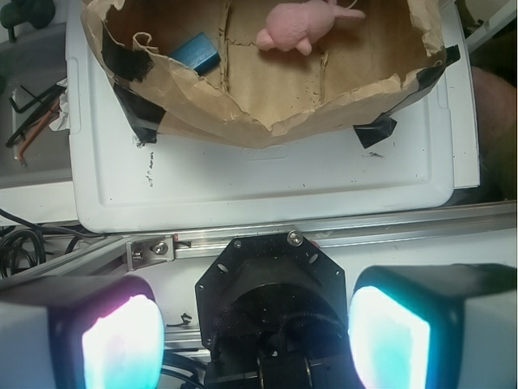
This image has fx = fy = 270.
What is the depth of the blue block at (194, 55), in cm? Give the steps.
Real size ≈ 3.7 cm
Opposite edges: (186, 43), (206, 72)
Size in pixels = √((206 - 186)² + (72 - 43)²) = 35 px
Distance from the camera = focal length · real size / size in pixels = 270 · 3.7 / 35 = 28.5 cm
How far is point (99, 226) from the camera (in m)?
0.298
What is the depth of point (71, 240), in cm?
30.7
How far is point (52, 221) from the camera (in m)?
0.308
